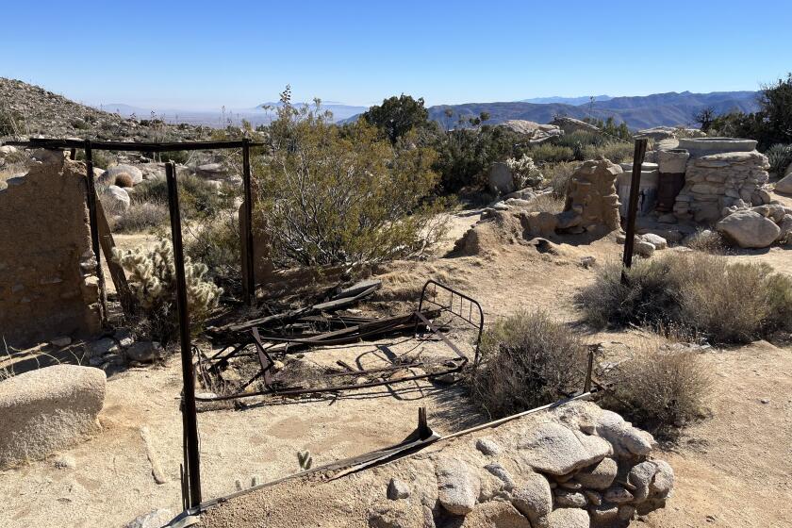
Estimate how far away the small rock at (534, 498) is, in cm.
363.5
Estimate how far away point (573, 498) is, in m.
3.891
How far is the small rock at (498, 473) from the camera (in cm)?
366.0
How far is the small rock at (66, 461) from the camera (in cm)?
439.1
